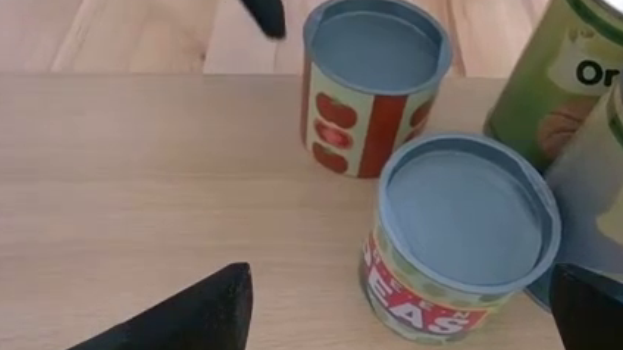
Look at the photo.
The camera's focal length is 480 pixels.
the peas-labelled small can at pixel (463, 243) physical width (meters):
0.060
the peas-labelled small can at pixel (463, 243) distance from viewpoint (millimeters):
160
